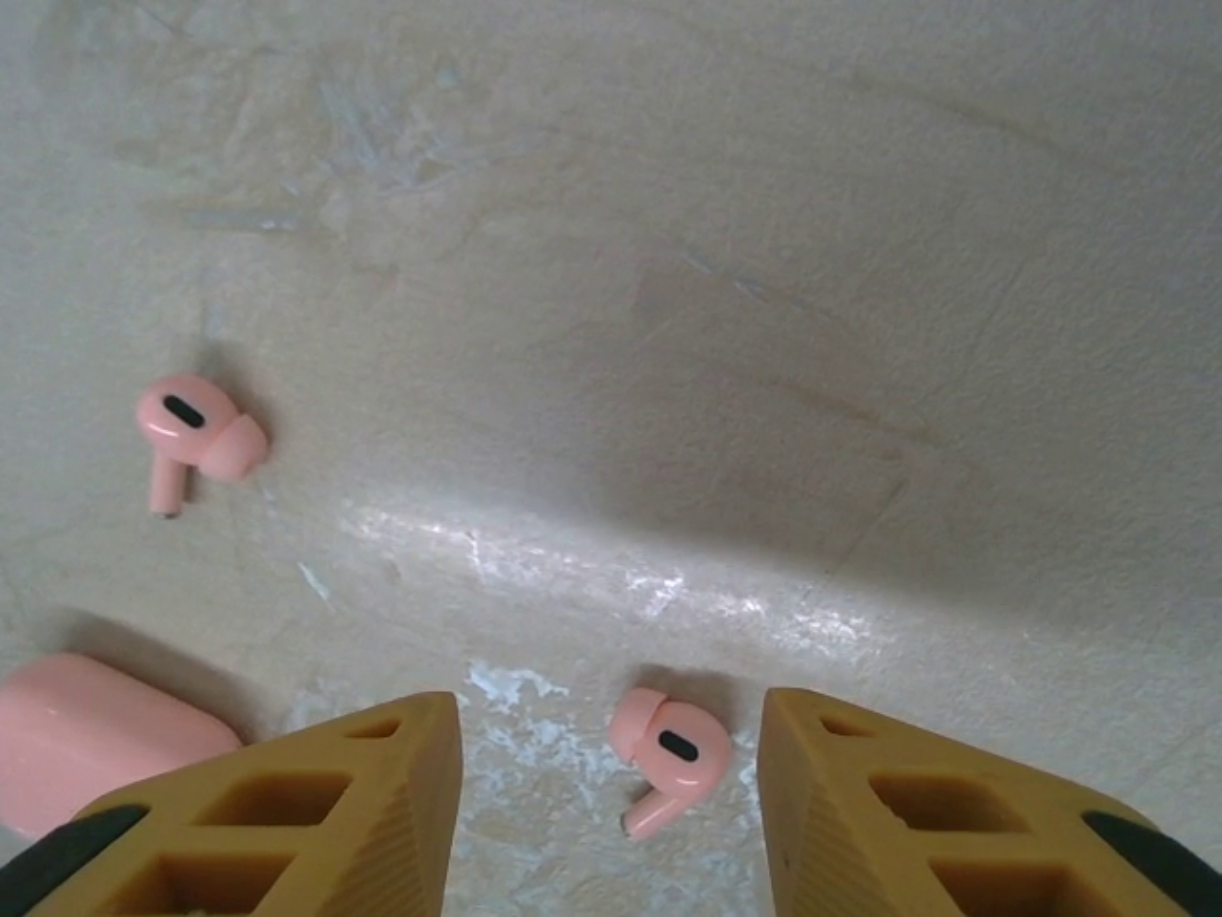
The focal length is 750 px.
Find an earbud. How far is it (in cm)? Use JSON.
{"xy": [188, 419], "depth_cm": 13.4}
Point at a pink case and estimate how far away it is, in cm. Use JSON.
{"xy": [86, 730], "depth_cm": 15.4}
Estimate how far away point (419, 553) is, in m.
0.143
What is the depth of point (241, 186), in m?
0.133
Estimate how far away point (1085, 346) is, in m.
0.106
